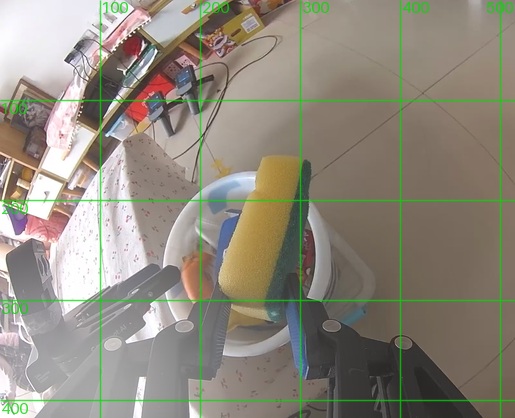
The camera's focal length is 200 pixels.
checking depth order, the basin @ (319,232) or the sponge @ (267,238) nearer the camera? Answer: sponge
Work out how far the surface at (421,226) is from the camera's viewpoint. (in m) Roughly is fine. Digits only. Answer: 0.39
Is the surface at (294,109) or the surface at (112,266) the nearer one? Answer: surface at (112,266)
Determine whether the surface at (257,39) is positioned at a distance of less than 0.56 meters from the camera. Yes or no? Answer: No.
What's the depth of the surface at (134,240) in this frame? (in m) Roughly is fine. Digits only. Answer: 0.30
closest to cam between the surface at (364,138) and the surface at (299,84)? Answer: surface at (364,138)
